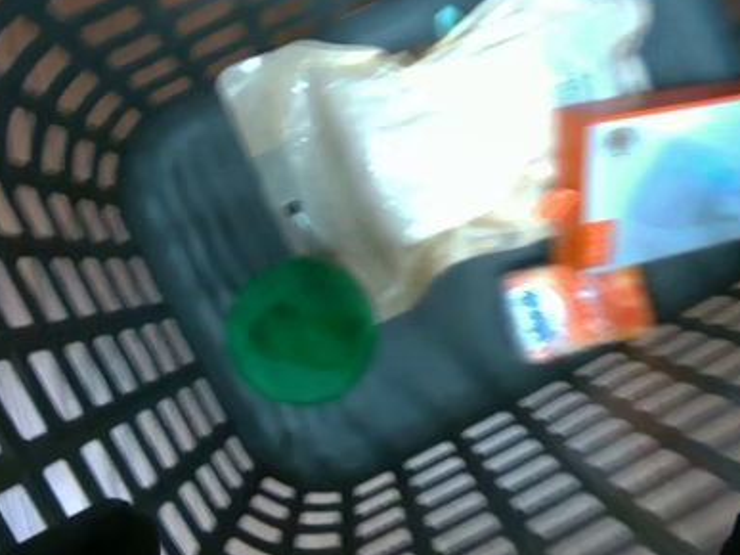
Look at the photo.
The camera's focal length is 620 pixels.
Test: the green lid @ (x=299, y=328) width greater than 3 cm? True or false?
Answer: true
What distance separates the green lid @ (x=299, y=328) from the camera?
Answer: approx. 27.1 cm
